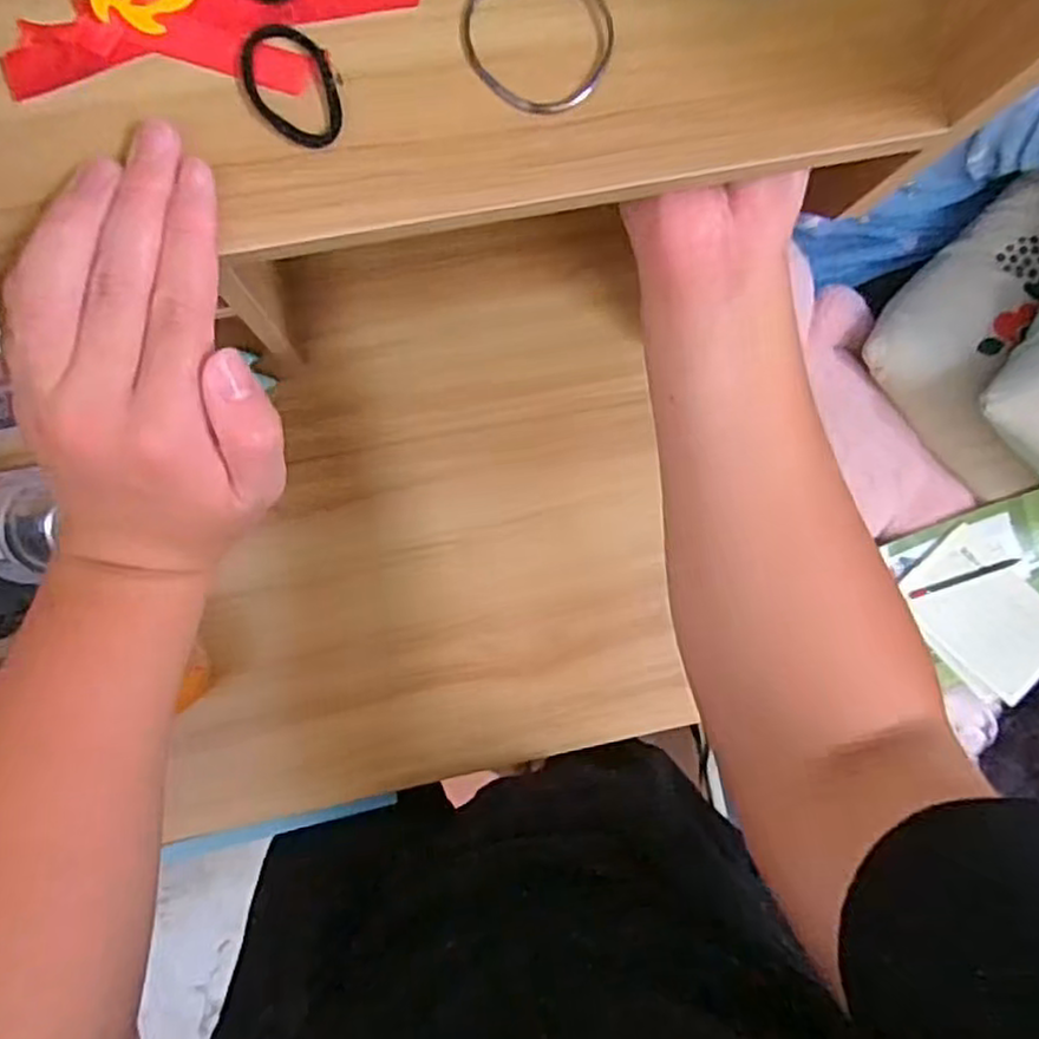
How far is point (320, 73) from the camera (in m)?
0.300
